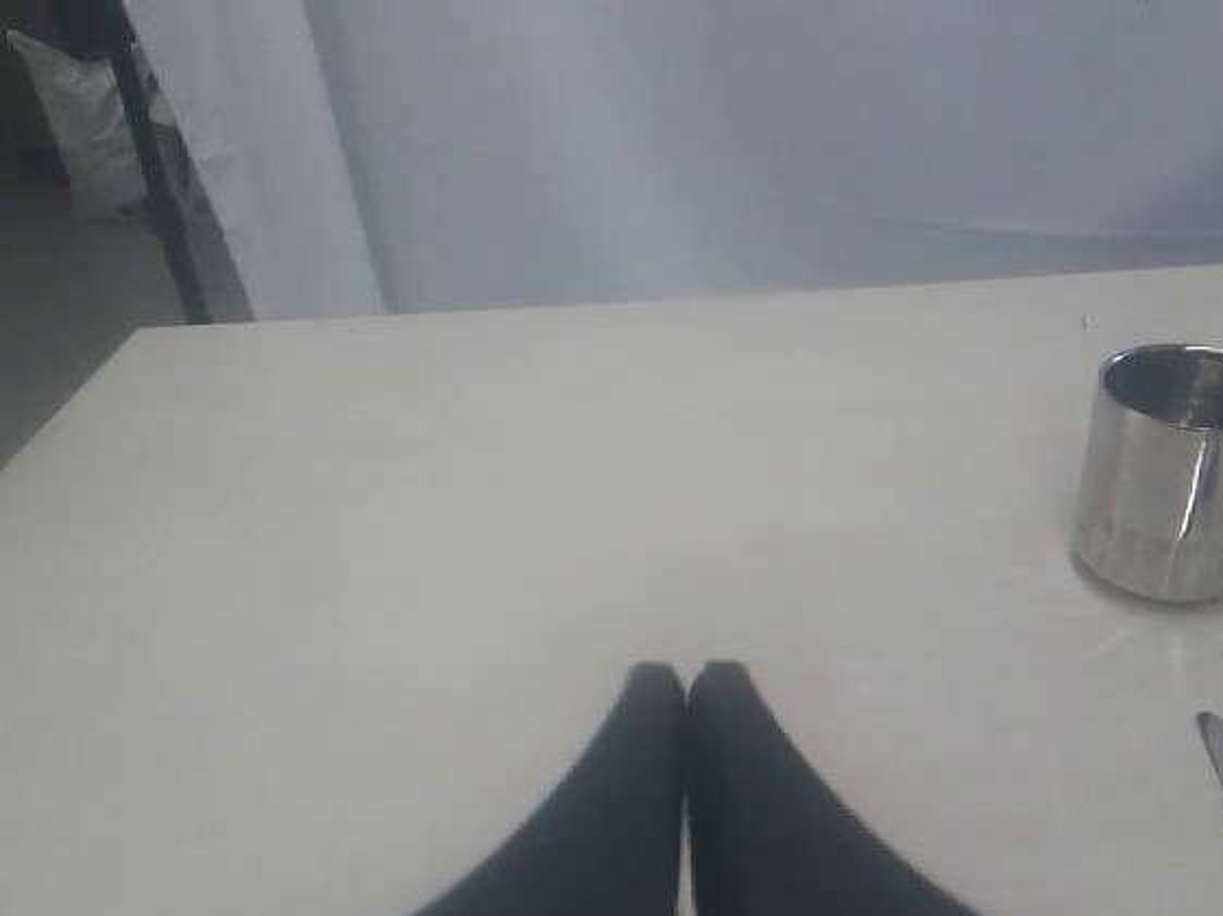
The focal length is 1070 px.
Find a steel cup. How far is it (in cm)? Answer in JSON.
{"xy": [1184, 469], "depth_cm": 37.6}
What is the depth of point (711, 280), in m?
0.87
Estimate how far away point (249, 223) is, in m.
0.81
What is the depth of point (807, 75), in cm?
79.3
